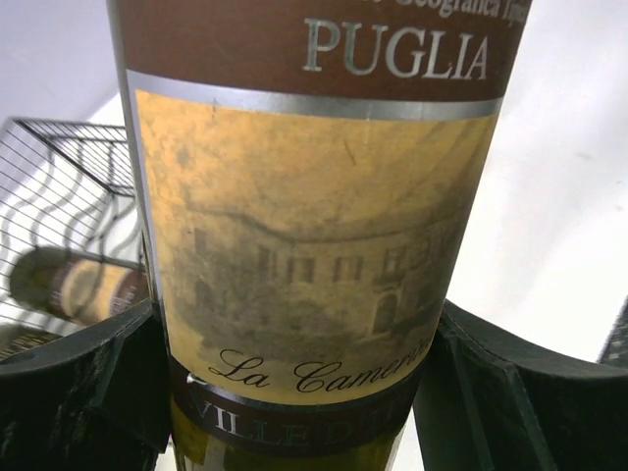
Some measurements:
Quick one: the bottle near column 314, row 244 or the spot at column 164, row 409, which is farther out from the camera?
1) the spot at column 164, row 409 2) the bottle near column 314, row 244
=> 1) the spot at column 164, row 409
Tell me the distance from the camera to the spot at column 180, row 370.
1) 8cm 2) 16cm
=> 1) 8cm
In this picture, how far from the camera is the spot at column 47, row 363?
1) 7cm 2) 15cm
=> 1) 7cm
